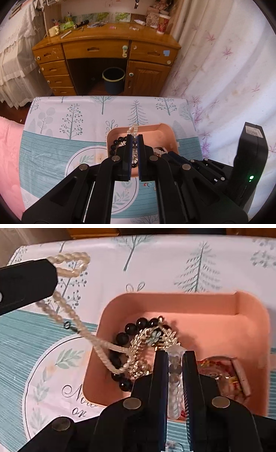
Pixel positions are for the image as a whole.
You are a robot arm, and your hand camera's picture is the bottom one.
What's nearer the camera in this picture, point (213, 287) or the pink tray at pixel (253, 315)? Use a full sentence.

Between the pink tray at pixel (253, 315) and point (213, 287), the nearer to the camera turns out to be the pink tray at pixel (253, 315).

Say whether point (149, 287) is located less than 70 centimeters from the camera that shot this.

yep

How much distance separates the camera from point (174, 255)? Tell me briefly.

From the lens, point (174, 255) is about 31 centimeters away.

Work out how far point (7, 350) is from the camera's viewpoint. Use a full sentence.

In this image, the depth of point (7, 350) is roughly 36 centimeters.

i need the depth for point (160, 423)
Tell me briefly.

The distance from the camera to point (160, 423) is 8 centimeters.

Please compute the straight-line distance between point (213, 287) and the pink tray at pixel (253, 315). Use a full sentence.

A straight line from point (213, 287) to the pink tray at pixel (253, 315) would be 7 centimeters long.

